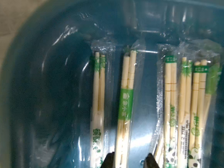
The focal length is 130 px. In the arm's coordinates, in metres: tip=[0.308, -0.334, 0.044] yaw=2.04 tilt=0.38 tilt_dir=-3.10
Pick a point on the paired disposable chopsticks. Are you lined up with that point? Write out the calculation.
Paired disposable chopsticks: pixel (125, 103)
Going straight down, the gripper lands at: (122, 142)
Error right in the image ≈ 0.003 m
Error up in the image ≈ 0.034 m
Image right, in the arm's axes = (cos(yaw), sin(yaw)) = (cos(2.04), sin(2.04)) = (-0.452, 0.892)
Image up, in the arm's axes = (-sin(yaw), cos(yaw)) = (-0.892, -0.452)
Move = error right × image right + error up × image up = 0.003 × (-0.452, 0.892) + 0.034 × (-0.892, -0.452) = (-0.032, -0.013) m
Target = tip + move = (0.308, -0.334) + (-0.032, -0.013) = (0.276, -0.347) m
Length of the move = √((-0.032)² + (-0.013)²) = 0.035 m
Lined up (within 0.02 m)? 0.035 ≥ 0.02, so no
